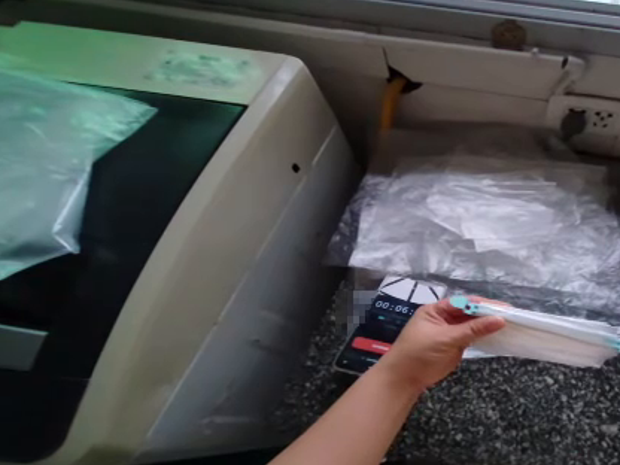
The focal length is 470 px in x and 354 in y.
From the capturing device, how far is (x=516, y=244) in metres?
0.54

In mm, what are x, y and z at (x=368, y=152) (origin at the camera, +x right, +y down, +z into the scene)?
(89, -163, 759)

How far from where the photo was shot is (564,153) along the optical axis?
626 millimetres

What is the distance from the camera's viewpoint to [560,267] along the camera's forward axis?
52.0cm

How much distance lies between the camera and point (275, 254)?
2.075ft

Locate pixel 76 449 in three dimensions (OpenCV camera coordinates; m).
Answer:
(-0.179, 0.236, 0.458)

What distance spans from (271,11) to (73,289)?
503 millimetres

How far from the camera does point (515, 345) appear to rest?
13.73 inches

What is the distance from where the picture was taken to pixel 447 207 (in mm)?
586

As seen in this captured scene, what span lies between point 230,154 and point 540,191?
1.166 feet

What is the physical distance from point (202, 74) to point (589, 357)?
547mm

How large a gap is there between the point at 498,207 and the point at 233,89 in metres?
0.33

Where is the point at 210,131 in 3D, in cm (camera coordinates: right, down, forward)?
(-8.8, -13.1, 55.4)

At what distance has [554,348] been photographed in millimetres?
332

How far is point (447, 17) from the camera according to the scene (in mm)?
565

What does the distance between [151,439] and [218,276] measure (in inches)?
8.27

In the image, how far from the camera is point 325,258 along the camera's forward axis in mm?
641
